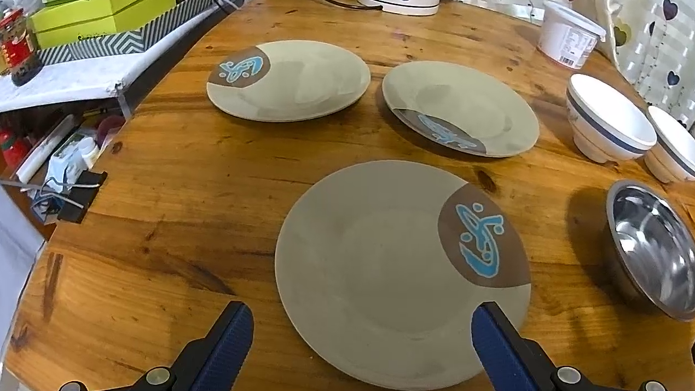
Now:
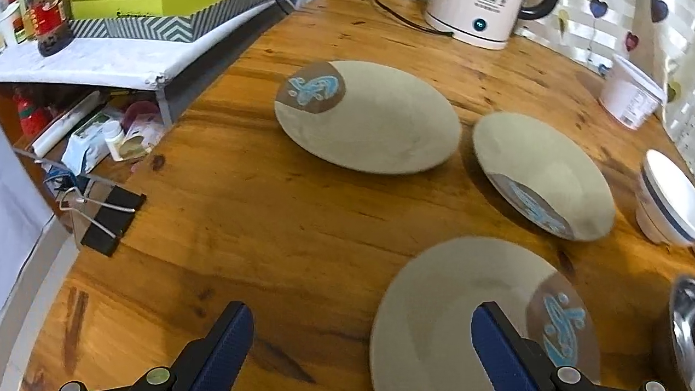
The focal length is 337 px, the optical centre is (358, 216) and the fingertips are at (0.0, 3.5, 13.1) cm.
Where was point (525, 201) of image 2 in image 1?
[433, 128]
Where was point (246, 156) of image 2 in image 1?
[187, 130]
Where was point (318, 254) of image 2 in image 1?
[241, 193]
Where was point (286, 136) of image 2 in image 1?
[217, 108]
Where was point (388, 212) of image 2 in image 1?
[302, 154]
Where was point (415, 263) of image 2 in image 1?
[316, 187]
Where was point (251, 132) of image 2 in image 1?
[192, 112]
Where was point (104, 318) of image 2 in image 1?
[74, 271]
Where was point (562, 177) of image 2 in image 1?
[480, 108]
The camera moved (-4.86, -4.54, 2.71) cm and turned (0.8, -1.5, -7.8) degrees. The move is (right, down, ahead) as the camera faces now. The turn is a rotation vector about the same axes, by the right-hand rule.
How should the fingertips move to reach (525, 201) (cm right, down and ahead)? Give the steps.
In image 1: (433, 128)
Lens distortion: too large to triangulate
Depth by eye ≈ 22.5 cm
Right of the camera ≈ 12.2 cm
Down from the camera ≈ -1.1 cm
From the fingertips = (right, down, depth) − fingertips = (12.2, -1.1, 22.5) − (0.0, 3.5, 13.1) = (12.2, -4.6, 9.4) cm
If I closed now, would that point be between the fingertips? no
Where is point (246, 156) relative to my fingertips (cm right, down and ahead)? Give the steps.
In image 1: (187, 130)
Lens distortion: too large to triangulate
Depth by eye ≈ 23.3 cm
Right of the camera ≈ -8.2 cm
Down from the camera ≈ -4.4 cm
From the fingertips = (right, down, depth) − fingertips = (-8.2, -4.4, 23.3) − (0.0, 3.5, 13.1) = (-8.2, -7.9, 10.2) cm
If I closed now, would that point be between the fingertips? no
